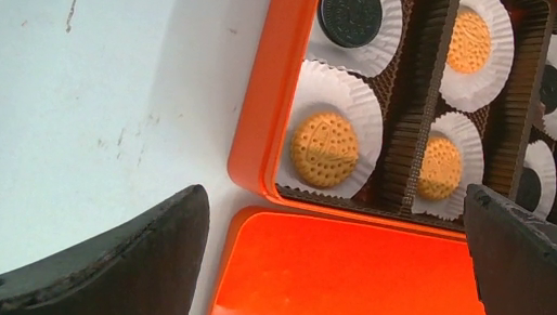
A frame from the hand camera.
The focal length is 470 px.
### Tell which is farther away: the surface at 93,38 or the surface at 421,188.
The surface at 421,188

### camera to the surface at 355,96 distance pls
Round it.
About 30 cm

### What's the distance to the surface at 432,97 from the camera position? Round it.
About 30 cm

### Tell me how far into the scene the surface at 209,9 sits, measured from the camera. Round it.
About 27 cm

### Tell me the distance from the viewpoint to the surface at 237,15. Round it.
About 28 cm

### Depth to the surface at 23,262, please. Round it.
About 25 cm

